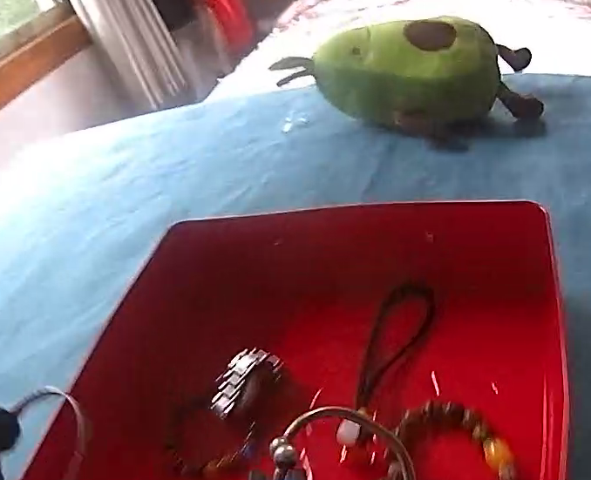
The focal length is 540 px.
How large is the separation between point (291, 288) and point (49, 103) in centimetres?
171.9

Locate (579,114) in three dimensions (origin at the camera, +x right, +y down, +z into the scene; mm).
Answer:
(272, -134, 460)

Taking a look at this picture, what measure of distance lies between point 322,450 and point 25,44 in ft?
6.390

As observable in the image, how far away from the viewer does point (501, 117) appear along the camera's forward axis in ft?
1.600

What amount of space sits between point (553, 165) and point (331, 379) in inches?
10.36

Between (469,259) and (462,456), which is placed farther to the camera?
(469,259)

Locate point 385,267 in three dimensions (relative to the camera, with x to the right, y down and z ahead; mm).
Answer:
(57, 17, 338)

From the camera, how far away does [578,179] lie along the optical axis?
1.267 ft

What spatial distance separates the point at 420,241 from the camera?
0.319 meters

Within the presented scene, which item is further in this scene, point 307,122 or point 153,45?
point 153,45

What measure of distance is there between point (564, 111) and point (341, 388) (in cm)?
36.7

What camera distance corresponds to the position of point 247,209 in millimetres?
476

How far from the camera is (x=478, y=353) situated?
11.48 inches

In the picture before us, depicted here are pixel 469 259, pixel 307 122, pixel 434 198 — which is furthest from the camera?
pixel 307 122

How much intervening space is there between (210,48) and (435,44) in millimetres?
2059

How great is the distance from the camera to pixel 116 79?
202.8 cm

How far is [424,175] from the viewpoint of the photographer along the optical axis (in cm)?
44.1

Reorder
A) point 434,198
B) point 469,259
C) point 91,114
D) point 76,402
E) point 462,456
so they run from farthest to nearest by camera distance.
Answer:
point 91,114 > point 434,198 > point 469,259 > point 76,402 > point 462,456

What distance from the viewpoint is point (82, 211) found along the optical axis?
60.6cm

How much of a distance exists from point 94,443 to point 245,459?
0.089 metres

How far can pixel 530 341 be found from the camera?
0.936 feet

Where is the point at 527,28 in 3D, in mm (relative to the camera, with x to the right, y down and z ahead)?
(747, -723, 1541)
